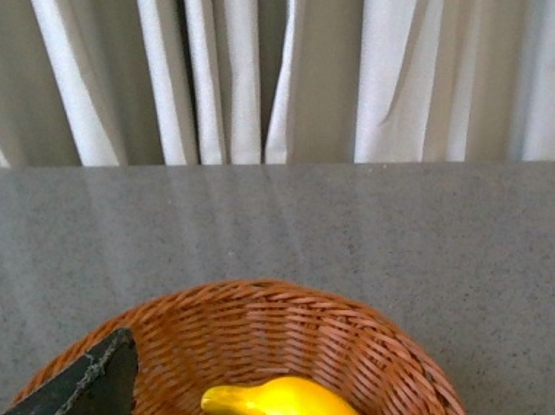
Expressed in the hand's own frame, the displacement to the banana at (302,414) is 2.3 centimeters left, 17.5 centimeters down and 13.8 centimeters forward.
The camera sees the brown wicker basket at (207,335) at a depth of 36.9 centimeters.
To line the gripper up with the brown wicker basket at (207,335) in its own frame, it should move 8.6 centimeters left and 18.0 centimeters down.
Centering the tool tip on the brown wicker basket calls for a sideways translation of 8.6 centimeters left.
